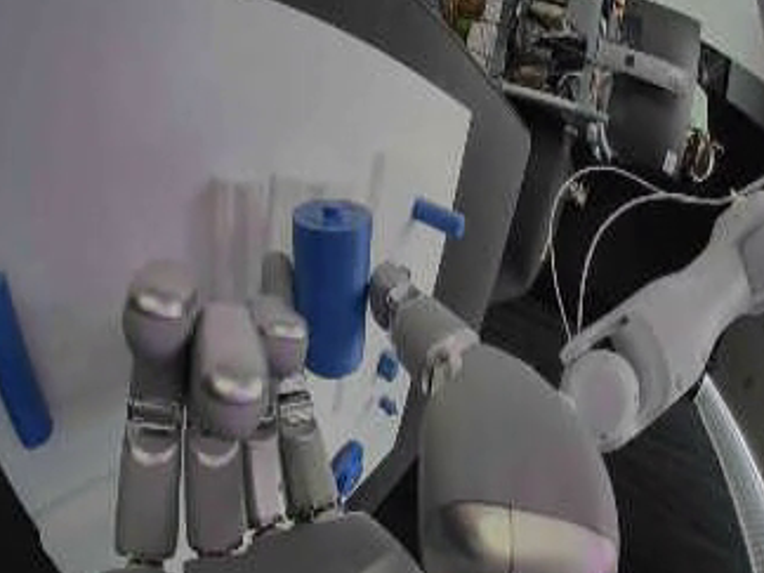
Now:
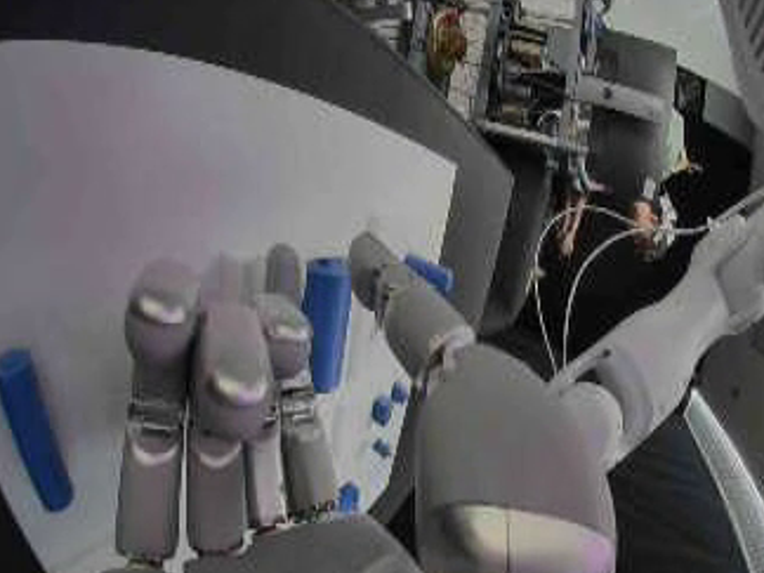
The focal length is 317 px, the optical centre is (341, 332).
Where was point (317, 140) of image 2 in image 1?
[325, 70]
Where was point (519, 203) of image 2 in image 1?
[536, 166]
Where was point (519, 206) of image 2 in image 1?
[536, 168]
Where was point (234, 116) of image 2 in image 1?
[237, 39]
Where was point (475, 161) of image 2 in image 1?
[492, 115]
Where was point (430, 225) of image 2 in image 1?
[444, 169]
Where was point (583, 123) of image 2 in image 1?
[604, 90]
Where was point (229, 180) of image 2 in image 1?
[232, 104]
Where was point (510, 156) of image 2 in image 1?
[528, 115]
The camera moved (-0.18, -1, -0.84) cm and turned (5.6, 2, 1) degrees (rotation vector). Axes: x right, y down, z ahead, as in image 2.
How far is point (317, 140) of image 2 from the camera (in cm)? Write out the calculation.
Match in image 1: (325, 70)
Lens distortion: too large to triangulate
Estimated depth ≈ 15.8 cm
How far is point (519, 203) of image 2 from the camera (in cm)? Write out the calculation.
Match in image 1: (536, 166)
Lens distortion: too large to triangulate
Estimated depth ≈ 124.8 cm
